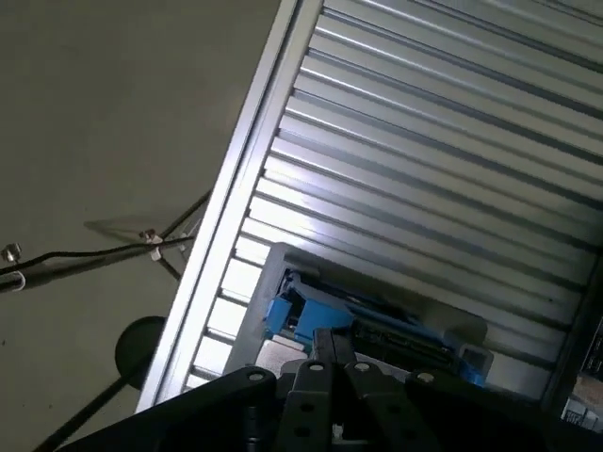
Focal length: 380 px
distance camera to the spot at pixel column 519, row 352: 35.8 centimeters
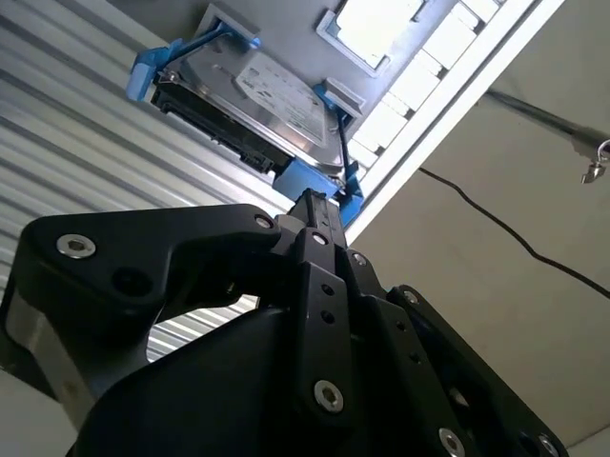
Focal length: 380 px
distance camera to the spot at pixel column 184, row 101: 16.8 centimeters
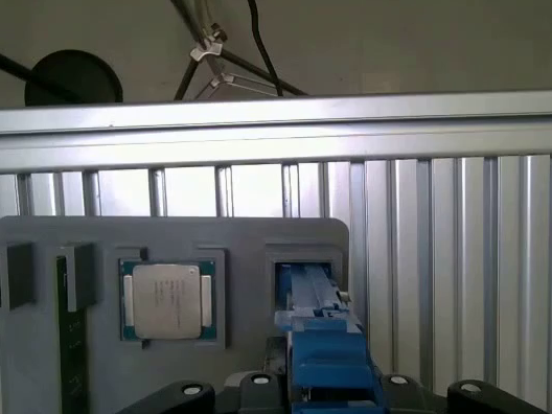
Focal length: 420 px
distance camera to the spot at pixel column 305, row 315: 13.9 centimeters
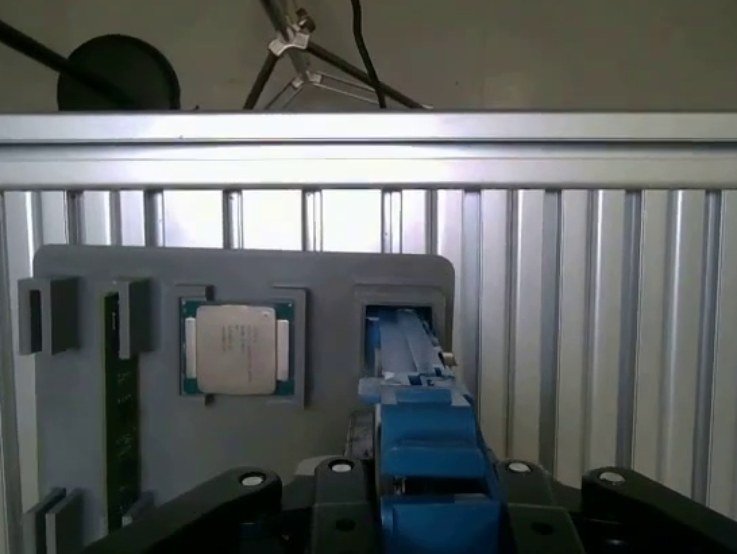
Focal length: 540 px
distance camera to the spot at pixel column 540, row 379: 27.6 centimeters
